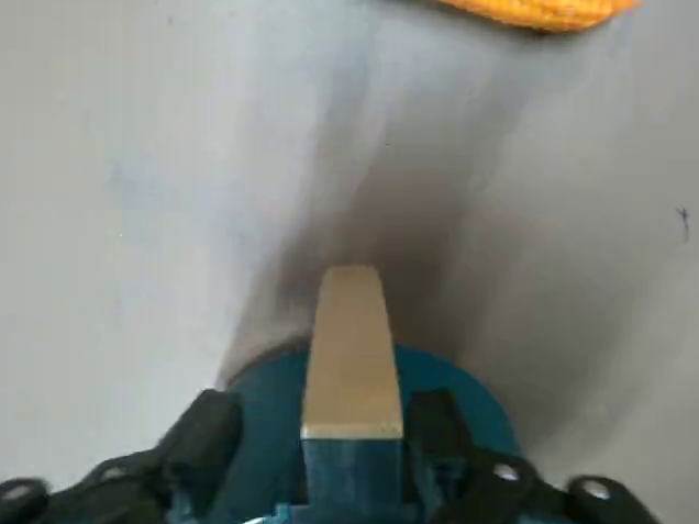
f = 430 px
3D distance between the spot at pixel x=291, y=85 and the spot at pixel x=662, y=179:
20.0 cm
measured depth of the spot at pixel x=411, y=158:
22.3 cm
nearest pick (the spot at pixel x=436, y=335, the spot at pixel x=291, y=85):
The spot at pixel x=291, y=85
